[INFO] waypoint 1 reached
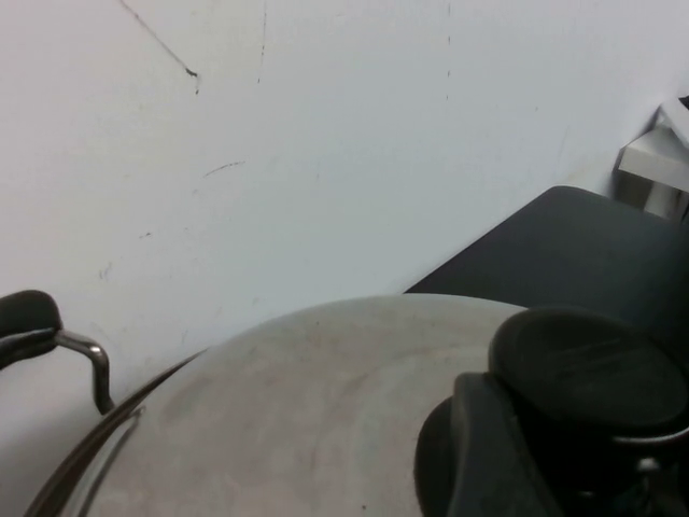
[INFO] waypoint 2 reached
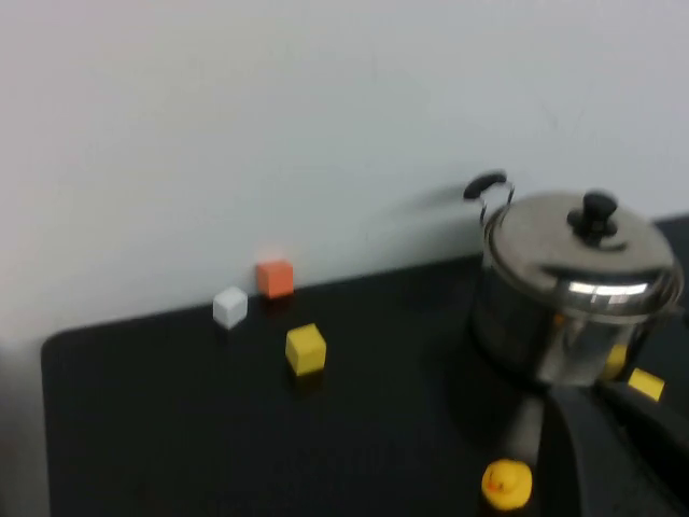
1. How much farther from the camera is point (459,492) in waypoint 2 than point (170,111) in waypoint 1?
38.1 centimeters.
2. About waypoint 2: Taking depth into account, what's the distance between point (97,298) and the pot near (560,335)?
Around 53.4 centimeters.
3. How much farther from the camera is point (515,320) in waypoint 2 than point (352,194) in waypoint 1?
35.6 centimeters.
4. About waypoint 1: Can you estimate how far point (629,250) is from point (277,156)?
Around 41.9 centimeters.
